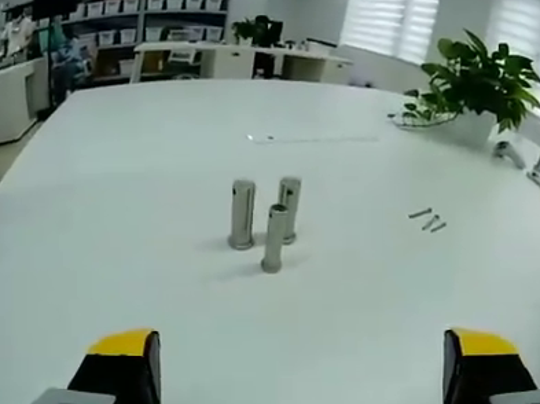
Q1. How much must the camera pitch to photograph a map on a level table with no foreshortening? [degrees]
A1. Approximately 57°.

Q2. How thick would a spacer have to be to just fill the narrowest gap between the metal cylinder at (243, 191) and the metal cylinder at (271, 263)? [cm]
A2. Approximately 2.5 cm.

